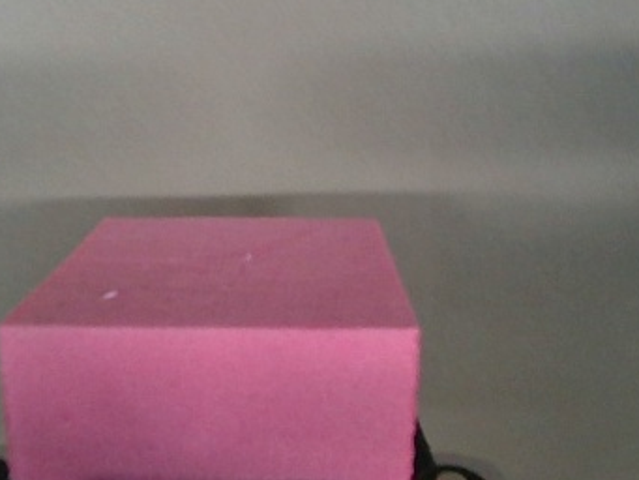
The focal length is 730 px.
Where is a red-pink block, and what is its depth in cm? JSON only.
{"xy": [193, 355], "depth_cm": 10.1}
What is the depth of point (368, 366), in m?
0.101
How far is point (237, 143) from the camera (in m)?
0.204
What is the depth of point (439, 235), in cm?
21.2
